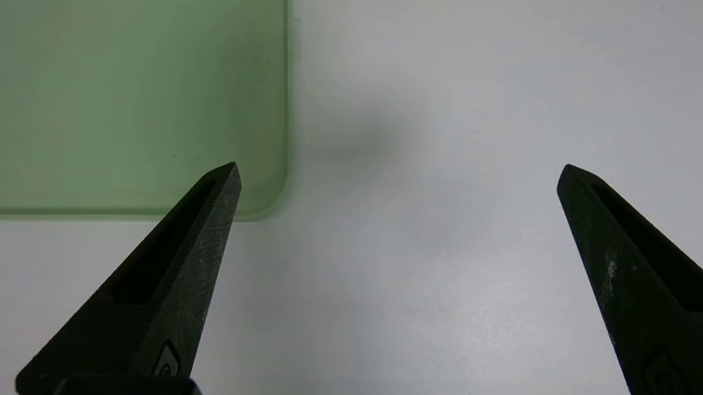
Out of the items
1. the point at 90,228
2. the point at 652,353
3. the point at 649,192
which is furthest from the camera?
the point at 90,228

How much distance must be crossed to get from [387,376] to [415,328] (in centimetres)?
3.8

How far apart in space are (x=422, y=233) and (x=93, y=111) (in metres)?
0.249

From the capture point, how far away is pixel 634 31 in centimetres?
27.7

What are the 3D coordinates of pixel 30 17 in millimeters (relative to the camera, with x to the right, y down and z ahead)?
(-232, -130, 305)

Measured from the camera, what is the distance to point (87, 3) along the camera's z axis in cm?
30.3

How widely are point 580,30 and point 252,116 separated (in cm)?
23.3

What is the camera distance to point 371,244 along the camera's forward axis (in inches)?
11.40

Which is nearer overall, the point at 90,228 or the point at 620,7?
the point at 620,7

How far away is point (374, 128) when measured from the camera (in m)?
0.290

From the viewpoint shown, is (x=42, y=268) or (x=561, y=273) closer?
(x=561, y=273)

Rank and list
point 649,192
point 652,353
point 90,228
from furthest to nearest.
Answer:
point 90,228 → point 649,192 → point 652,353

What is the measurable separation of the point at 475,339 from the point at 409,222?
3.61 inches

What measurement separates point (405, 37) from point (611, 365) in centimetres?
26.4

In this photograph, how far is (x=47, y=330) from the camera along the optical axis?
307mm

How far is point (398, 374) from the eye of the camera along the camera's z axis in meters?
0.288

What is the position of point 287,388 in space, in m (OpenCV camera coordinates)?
(-0.045, 0.134, 0.294)

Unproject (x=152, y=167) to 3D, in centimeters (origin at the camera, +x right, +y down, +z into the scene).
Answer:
(-14.1, -2.1, 30.0)

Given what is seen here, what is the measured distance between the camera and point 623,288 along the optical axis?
8.2cm

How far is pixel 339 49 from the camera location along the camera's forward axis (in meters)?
0.292

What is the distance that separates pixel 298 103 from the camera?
0.294 meters

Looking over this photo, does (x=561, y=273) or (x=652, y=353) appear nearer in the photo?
(x=652, y=353)

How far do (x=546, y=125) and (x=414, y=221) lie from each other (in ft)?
0.364
